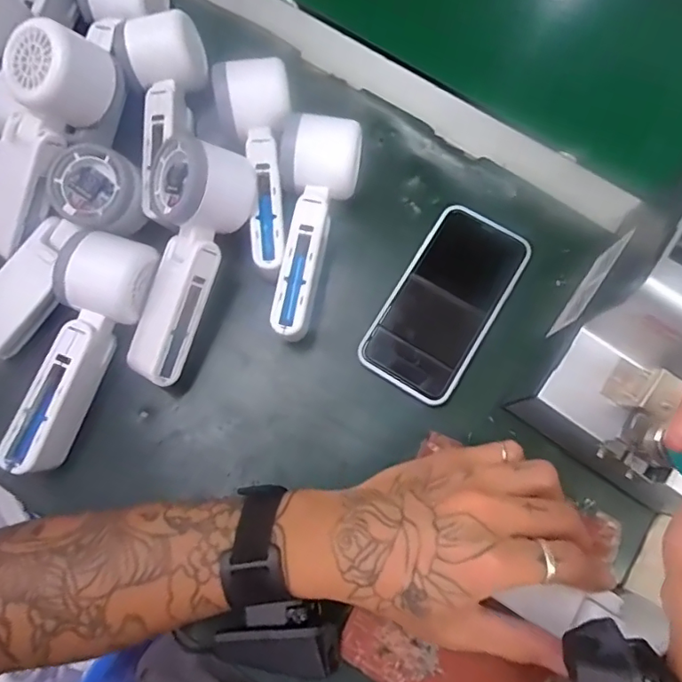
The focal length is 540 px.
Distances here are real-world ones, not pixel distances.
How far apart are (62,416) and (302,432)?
0.160 m

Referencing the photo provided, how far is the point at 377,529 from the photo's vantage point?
29.4 centimetres

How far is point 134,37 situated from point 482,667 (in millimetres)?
480

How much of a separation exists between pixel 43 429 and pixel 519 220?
1.208 feet

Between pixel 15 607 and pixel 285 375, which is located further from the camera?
pixel 285 375

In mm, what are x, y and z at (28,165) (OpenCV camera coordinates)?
(-213, -121, 370)

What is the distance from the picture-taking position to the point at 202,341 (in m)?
0.403

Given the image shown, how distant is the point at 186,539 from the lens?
1.035 feet

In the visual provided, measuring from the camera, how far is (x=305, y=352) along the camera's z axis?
409 mm

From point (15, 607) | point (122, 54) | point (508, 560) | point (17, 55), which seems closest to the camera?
point (508, 560)

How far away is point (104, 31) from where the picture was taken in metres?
0.408

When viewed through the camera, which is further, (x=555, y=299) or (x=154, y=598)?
(x=555, y=299)

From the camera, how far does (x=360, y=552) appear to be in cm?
29.1

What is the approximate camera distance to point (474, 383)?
39.4 cm

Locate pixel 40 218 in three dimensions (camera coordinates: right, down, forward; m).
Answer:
(-0.216, -0.089, 0.392)

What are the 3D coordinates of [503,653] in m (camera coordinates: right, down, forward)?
(0.085, 0.161, 0.284)

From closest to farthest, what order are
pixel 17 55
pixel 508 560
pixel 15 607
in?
pixel 508 560, pixel 15 607, pixel 17 55

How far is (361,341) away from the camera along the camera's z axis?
39.9 centimetres

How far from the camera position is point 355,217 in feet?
1.389

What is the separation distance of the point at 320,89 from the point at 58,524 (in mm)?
366

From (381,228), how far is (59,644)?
336 millimetres

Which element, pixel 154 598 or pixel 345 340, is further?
pixel 345 340

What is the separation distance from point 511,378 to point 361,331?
114 mm
